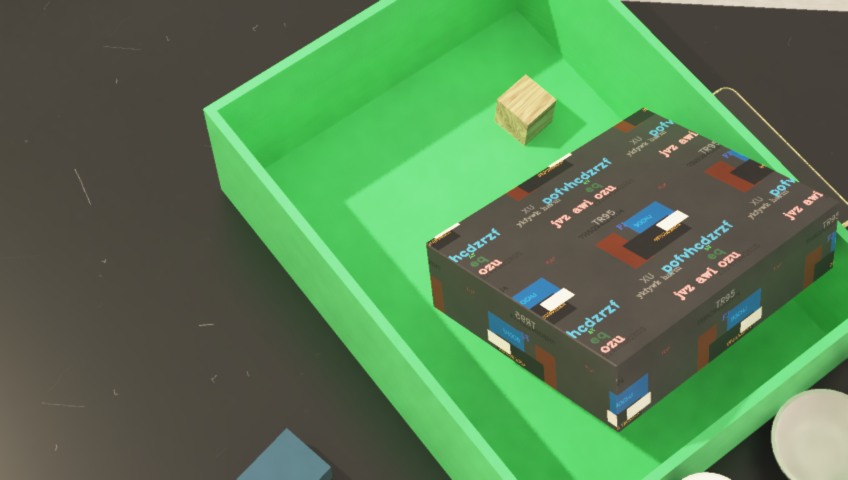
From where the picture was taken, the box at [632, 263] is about 36.4 inches away.
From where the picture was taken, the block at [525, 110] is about 44.0 inches away.
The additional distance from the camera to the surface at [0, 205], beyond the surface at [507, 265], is 7.0 inches.
